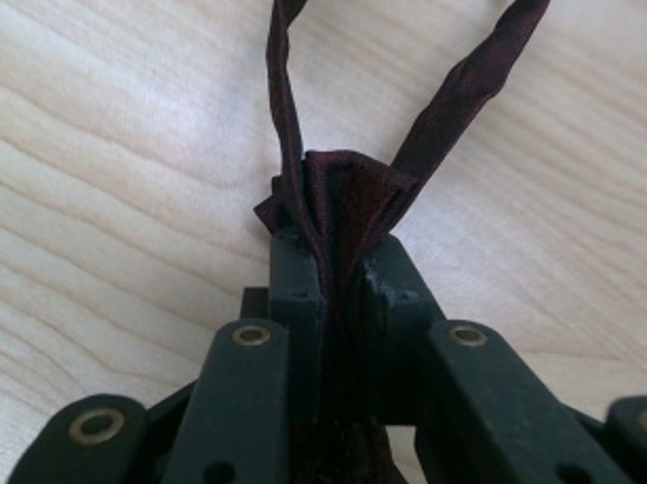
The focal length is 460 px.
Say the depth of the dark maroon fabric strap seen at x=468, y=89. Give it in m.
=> 0.130
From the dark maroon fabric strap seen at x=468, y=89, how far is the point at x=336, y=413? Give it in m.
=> 0.094
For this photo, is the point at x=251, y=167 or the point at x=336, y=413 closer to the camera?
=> point at x=336, y=413
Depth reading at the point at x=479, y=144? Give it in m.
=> 0.132
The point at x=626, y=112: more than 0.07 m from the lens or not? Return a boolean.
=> true
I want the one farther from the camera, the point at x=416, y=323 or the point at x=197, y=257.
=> point at x=197, y=257
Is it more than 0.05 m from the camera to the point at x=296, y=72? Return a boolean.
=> true
